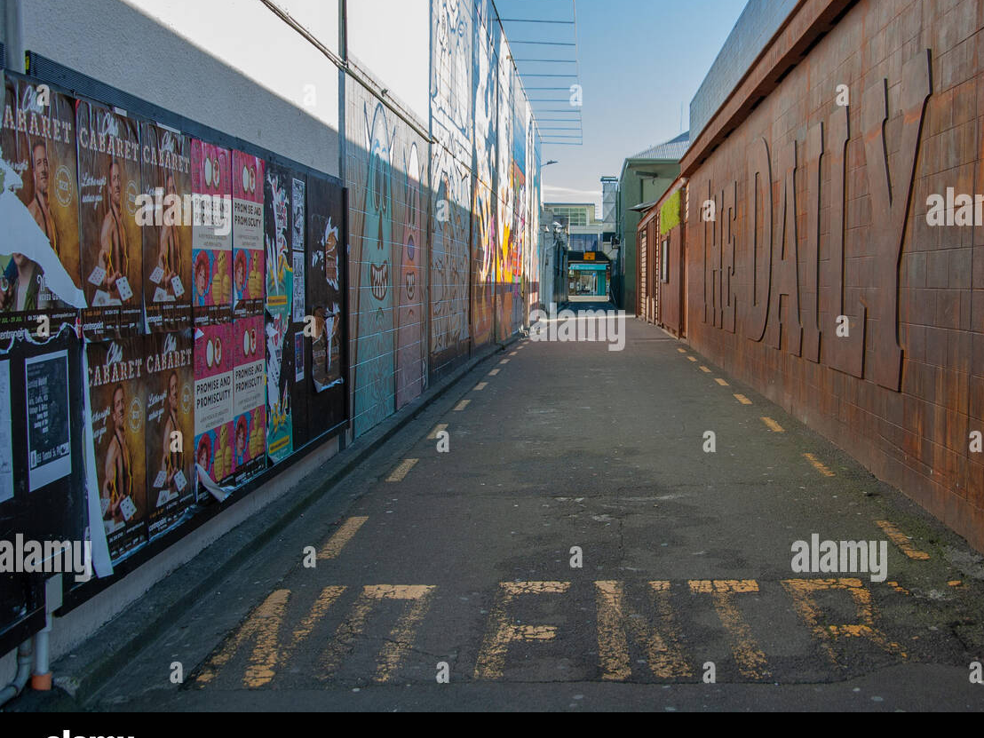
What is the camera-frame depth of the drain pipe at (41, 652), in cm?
370.3
